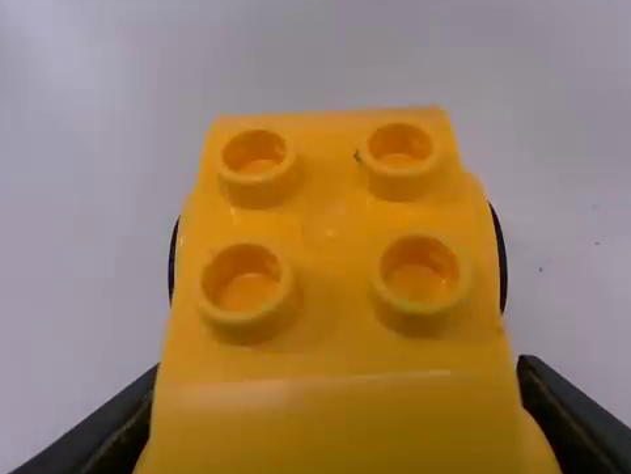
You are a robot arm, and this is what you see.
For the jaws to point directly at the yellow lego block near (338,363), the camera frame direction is up.
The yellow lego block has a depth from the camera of 6.4 cm.
